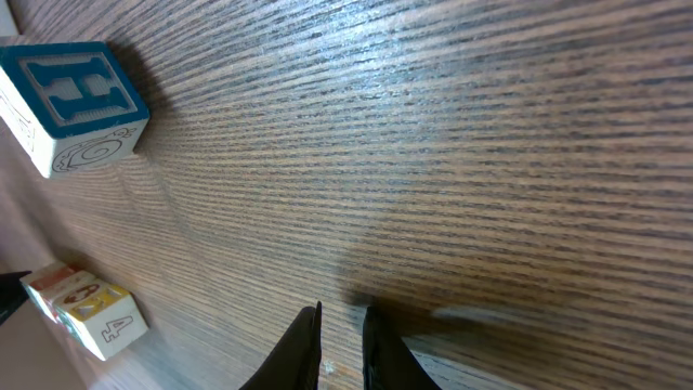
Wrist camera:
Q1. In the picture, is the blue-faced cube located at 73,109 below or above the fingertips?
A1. The blue-faced cube located at 73,109 appears above the fingertips in the picture.

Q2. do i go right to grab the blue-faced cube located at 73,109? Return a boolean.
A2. false

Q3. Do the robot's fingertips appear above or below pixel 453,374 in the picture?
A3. The robot's fingertips appear above pixel 453,374 in the picture.

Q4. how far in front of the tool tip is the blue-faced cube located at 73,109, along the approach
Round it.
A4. 3 cm ahead.

